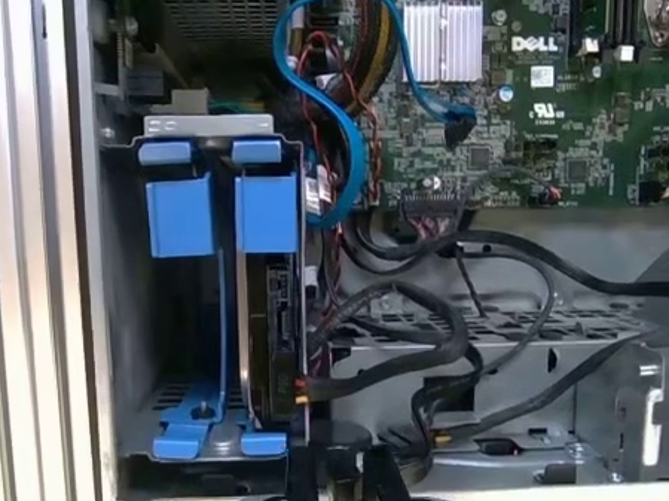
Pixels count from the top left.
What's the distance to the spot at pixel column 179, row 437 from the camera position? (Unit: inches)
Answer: That's 8.1 in.
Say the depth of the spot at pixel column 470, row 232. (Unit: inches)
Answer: I'd say 13.7 in.
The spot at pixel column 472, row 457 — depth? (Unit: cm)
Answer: That's 25.9 cm.
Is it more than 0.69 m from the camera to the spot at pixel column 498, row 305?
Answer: no
